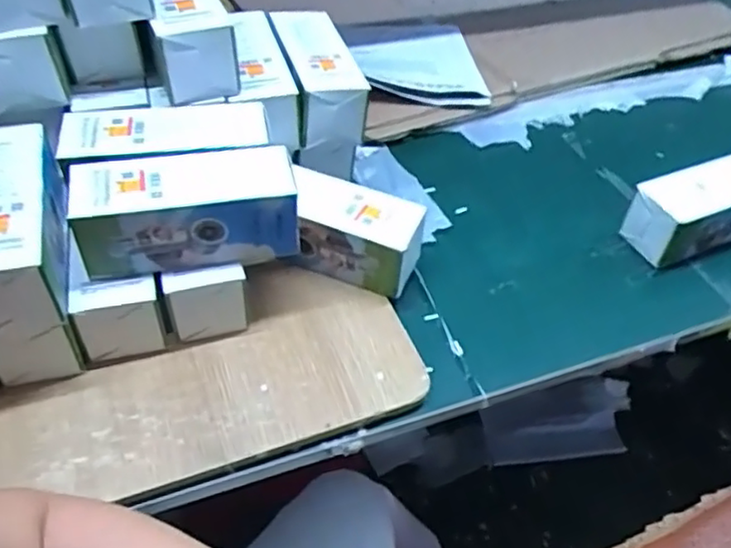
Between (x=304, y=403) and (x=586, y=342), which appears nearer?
(x=304, y=403)

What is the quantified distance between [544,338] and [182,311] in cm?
35.1

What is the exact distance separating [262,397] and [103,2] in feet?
1.184

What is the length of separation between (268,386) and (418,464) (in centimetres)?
83.6

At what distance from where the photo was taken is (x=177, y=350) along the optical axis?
60.3cm

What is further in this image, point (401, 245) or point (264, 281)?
point (264, 281)

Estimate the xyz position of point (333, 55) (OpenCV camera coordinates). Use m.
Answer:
(-0.036, -0.244, 0.734)

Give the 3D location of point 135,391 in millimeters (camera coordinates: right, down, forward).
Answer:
(-199, 102, 572)

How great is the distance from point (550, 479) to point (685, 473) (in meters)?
0.292

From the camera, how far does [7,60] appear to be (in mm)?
562

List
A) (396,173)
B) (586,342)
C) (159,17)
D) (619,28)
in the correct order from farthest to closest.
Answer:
1. (619,28)
2. (396,173)
3. (586,342)
4. (159,17)

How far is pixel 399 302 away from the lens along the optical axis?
2.187 ft

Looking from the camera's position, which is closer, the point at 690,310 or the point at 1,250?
the point at 1,250

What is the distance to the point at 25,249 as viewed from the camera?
480mm

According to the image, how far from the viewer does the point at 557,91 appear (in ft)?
3.155

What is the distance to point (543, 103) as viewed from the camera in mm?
950

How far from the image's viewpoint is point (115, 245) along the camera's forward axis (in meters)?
0.535

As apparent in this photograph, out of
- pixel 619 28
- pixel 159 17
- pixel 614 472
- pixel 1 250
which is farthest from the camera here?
pixel 614 472

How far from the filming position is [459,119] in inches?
35.55

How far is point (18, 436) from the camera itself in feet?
1.744

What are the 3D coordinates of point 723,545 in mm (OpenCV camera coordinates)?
(434, 329, 787)

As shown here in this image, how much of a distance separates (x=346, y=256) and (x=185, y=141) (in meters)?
0.187

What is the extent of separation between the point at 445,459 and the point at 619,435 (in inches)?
15.61
